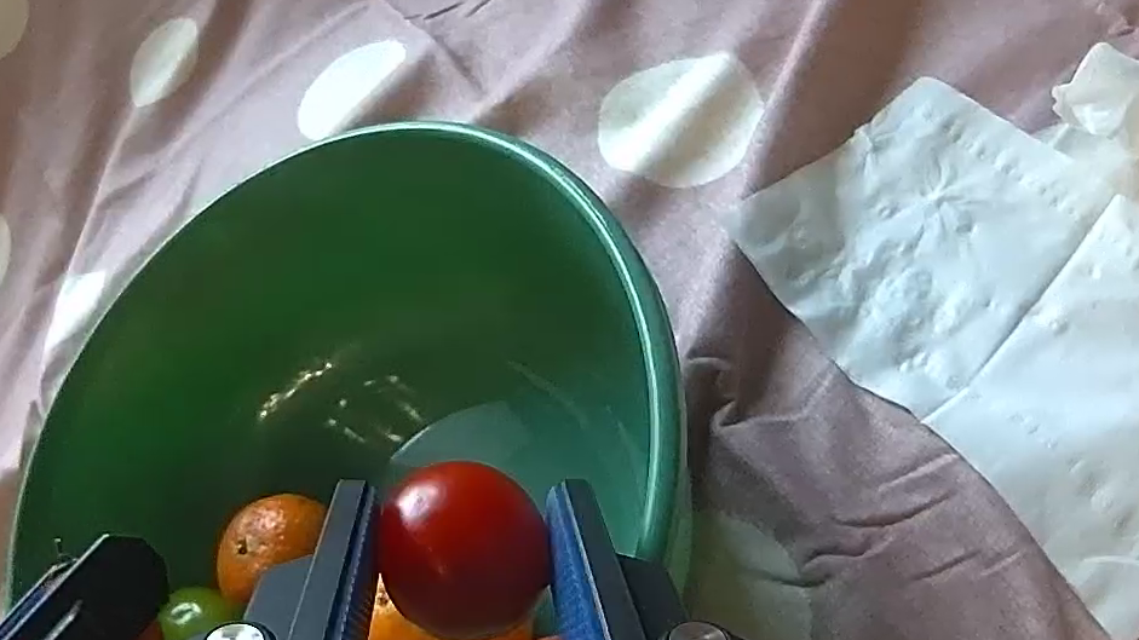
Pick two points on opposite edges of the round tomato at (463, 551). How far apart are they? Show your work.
Actual span ≈ 2.9 cm
Edges: (422, 468), (503, 631)
Span in the image = √((503 − 422)² + (631 − 468)²) = 182 px
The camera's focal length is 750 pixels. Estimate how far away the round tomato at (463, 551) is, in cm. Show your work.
Depth = focal length × actual span / span in the image = 750 × 2.9 / 182 = 12.0 cm
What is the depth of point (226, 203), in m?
0.227
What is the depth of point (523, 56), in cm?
32.0
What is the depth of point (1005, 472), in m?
0.145
